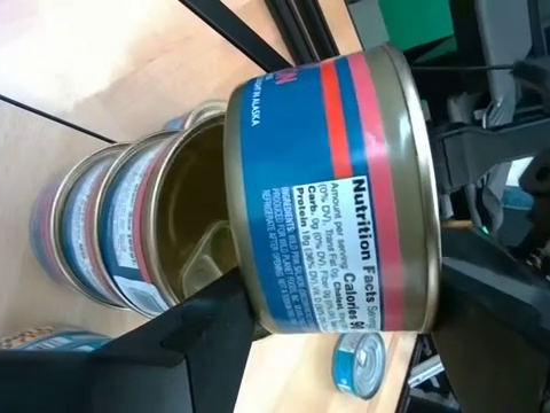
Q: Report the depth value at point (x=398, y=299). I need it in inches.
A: It's roughly 3.4 inches from the lens.
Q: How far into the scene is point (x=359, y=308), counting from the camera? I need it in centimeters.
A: Its depth is about 8.9 centimeters.
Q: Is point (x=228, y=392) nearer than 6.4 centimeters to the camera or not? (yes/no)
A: no
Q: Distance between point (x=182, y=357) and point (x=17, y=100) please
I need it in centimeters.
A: About 23.7 centimeters, straight-line.
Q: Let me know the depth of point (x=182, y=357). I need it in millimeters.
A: Somewhere near 55 millimeters.
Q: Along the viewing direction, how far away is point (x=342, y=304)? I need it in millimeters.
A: Looks like 89 millimeters.
